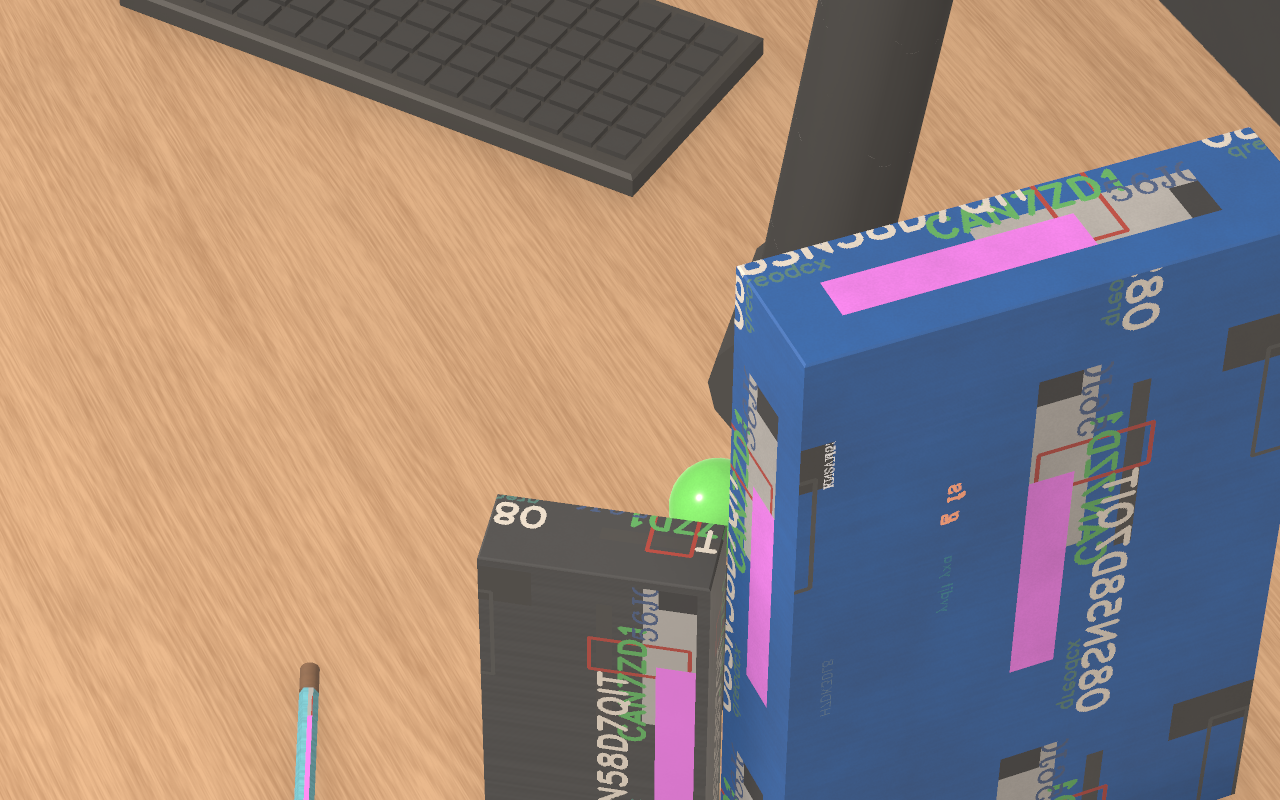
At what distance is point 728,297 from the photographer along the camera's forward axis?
1772 mm

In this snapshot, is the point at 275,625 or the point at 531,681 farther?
the point at 275,625

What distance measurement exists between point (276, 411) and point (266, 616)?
0.13m

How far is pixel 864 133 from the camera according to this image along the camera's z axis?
1369mm

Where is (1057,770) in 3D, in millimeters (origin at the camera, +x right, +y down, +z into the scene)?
(163, 145, 1487)

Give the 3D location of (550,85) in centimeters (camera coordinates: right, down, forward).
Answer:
(-4.4, -15.4, 186.1)

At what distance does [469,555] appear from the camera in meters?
1.65

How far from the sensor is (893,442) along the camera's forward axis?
132.4cm

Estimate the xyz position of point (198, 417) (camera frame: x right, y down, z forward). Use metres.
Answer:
(-0.198, 0.008, 1.709)

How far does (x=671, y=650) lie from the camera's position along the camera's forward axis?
1406mm

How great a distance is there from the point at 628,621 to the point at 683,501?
8.93 inches

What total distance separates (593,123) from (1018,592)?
50.6cm

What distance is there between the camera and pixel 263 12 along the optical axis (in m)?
1.90

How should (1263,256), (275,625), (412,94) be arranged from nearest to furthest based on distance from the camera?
1. (1263,256)
2. (275,625)
3. (412,94)

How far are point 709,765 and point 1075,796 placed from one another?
0.15 m

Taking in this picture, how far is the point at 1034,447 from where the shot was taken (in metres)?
1.36

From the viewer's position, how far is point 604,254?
1.79 metres

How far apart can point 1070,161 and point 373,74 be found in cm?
34.4

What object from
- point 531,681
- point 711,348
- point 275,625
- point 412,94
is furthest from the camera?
point 412,94

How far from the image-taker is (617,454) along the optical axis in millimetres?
1693

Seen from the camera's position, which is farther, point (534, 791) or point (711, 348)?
point (711, 348)

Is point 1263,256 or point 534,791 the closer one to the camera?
point 1263,256

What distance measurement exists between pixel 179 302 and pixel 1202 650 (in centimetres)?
54.0
